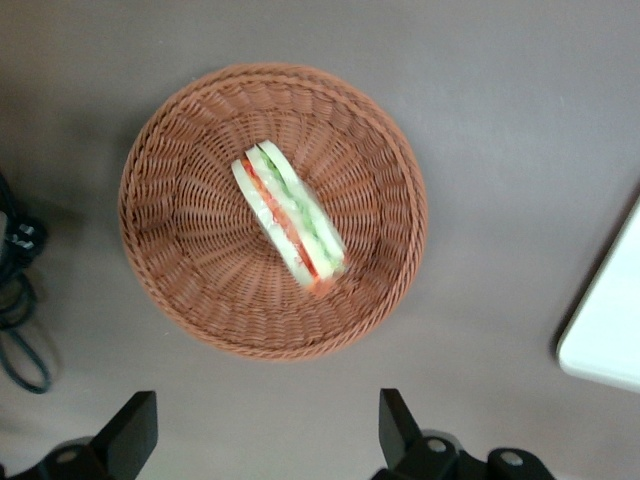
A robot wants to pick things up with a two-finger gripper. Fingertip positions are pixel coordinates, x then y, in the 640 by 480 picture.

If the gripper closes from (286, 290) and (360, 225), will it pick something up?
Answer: Yes

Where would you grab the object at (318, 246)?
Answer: [[266, 257], [340, 206]]

